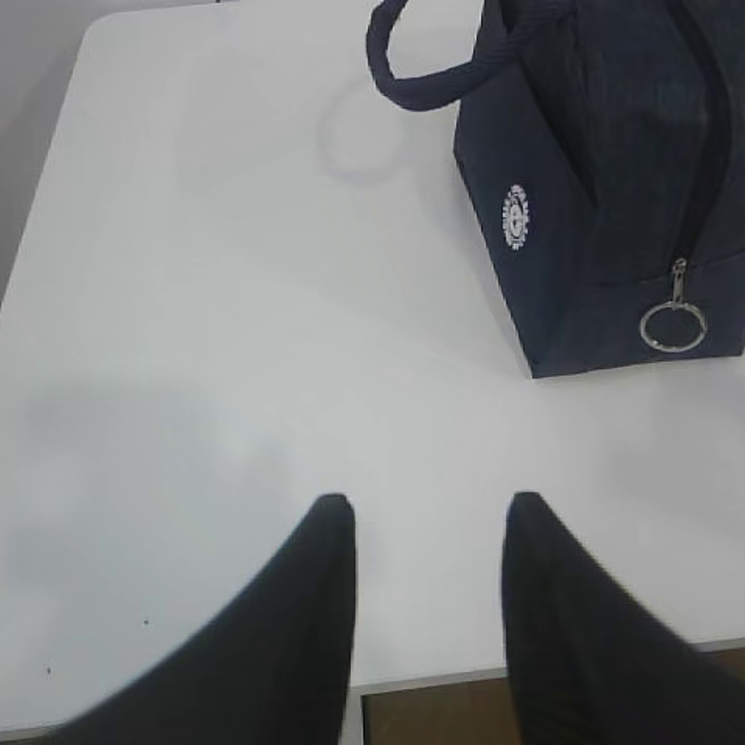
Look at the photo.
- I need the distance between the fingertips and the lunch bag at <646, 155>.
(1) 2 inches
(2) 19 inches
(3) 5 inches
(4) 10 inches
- (4)
